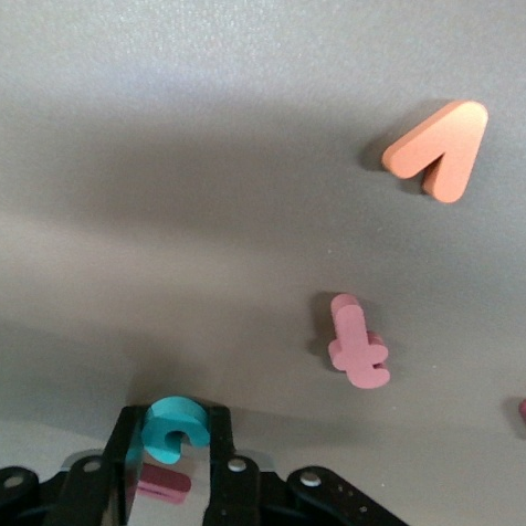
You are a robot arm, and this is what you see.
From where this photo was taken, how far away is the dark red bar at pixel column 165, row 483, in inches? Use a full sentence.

Relative to the camera, the dark red bar at pixel column 165, row 483 sits at a depth of 6.5 inches.

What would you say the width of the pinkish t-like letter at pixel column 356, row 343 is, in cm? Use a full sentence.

Width-wise, the pinkish t-like letter at pixel column 356, row 343 comes in at 1.6 centimeters.

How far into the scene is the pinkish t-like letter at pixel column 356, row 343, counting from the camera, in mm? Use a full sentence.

The pinkish t-like letter at pixel column 356, row 343 has a depth from the camera of 135 millimeters.

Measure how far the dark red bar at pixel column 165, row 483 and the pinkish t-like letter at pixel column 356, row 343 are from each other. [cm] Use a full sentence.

Measured in 3D, the distance from the dark red bar at pixel column 165, row 483 to the pinkish t-like letter at pixel column 356, row 343 is 9.3 centimeters.

